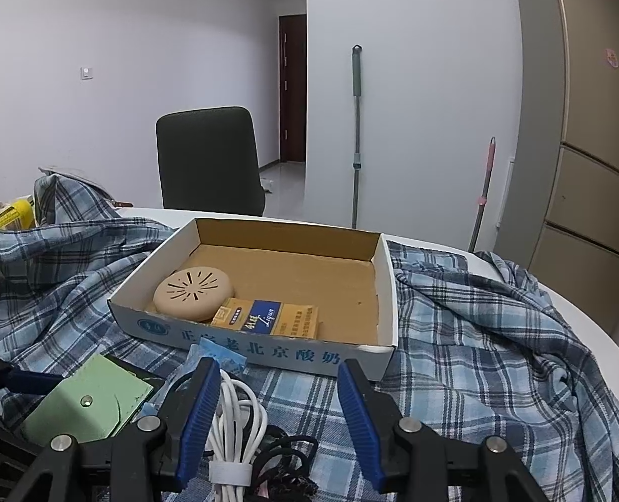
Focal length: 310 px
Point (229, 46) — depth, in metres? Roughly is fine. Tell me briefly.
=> From where the picture was taken, point (229, 46) is about 2.54 m away.
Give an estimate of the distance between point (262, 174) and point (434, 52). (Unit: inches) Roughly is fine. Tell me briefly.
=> Measured in 3D, the distance from point (262, 174) to point (434, 52) is 115 in.
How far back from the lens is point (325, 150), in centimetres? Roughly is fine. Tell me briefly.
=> In camera coordinates, point (325, 150) has a depth of 137 cm.
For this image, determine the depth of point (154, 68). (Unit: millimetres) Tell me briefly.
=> The distance from the camera to point (154, 68) is 1765 mm.
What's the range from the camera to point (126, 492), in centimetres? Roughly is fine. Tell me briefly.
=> Measured from the camera, point (126, 492) is 4 cm away.
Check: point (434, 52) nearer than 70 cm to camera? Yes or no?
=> no
